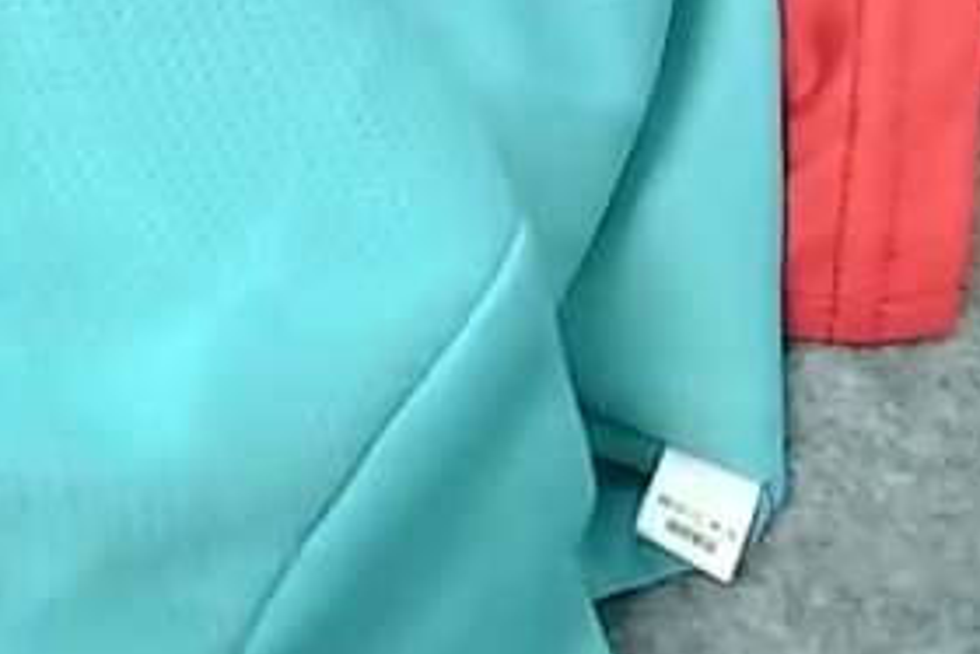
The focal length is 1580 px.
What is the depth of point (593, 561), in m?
0.195
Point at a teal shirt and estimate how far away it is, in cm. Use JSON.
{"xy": [36, 225], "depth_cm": 12.0}
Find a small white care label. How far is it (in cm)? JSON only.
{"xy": [698, 508], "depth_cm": 19.3}
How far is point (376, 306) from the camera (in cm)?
13.1
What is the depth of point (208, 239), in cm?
12.7
